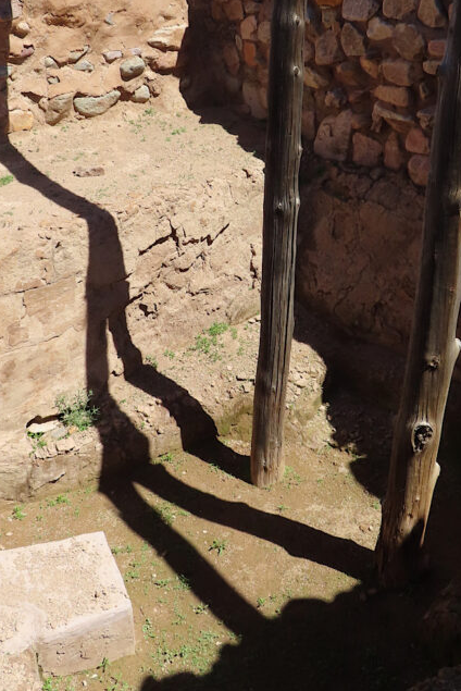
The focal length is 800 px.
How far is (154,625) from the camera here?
4580 mm

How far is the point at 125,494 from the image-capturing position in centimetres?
535

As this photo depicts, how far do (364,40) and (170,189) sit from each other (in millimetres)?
1668

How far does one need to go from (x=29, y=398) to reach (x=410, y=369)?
242 cm

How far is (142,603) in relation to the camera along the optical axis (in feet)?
15.4

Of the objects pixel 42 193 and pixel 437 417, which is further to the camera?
pixel 42 193

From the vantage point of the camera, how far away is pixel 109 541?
5.03m

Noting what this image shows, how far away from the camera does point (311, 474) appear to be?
5.59 m

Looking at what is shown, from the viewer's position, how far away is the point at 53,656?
4222mm

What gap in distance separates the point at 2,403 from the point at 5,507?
0.65 meters

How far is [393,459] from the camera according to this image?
14.8 ft

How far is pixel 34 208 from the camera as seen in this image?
5.06 metres

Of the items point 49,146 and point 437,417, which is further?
point 49,146

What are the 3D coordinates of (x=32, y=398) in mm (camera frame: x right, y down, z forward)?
(-1275, 339, 5181)

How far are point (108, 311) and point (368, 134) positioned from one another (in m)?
2.21

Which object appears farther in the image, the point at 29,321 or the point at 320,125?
the point at 320,125

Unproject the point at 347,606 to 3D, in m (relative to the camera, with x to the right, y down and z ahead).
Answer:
(0.65, 1.46, 4.73)

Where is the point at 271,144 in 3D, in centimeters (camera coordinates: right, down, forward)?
(23, -115, 454)

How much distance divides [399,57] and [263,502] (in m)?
3.04

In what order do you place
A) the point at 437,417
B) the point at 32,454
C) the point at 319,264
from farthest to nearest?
the point at 319,264 > the point at 32,454 > the point at 437,417

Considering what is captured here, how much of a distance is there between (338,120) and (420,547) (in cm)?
297

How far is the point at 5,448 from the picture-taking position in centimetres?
507

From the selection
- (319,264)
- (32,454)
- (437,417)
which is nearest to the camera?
(437,417)
